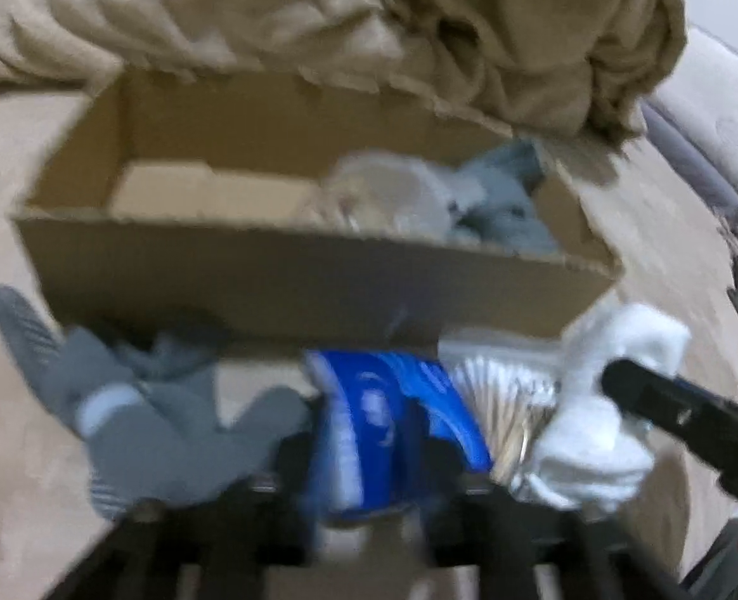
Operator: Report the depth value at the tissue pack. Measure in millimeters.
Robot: around 114mm
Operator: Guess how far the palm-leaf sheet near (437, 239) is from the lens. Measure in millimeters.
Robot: I can't answer that: there isn't a palm-leaf sheet in the photo.
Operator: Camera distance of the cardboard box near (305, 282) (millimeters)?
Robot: around 123mm
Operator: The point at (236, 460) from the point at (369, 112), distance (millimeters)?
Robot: around 186mm
